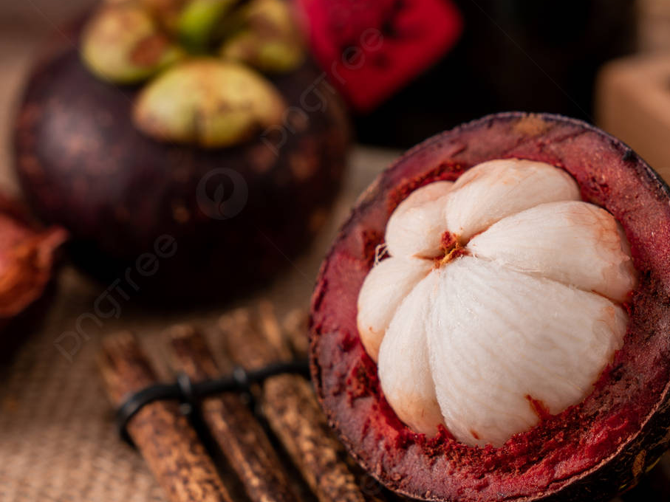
Is the purple mangosteen rind at x=573, y=432's width under 3 centimetres? Reply YES or NO.
NO
Hey, how wide's the cracked mangosteen fruit at x=513, y=317? Reply in plain English.
The width across the cracked mangosteen fruit at x=513, y=317 works out to 6.0 centimetres.
How far does the cracked mangosteen fruit at x=513, y=317 sit from the purple mangosteen rind at x=573, y=432? Reply in plain English.
The 3D distance between the purple mangosteen rind at x=573, y=432 and the cracked mangosteen fruit at x=513, y=317 comes to 1.9 centimetres.
Find the depth of the purple mangosteen rind at x=573, y=432. Reply in plain English.
Measured from the camera, the purple mangosteen rind at x=573, y=432 is 28.4 centimetres away.
What distance separates the cracked mangosteen fruit at x=513, y=317 from the camera? Reply in plain English.
The camera is separated from the cracked mangosteen fruit at x=513, y=317 by 28.2 centimetres.
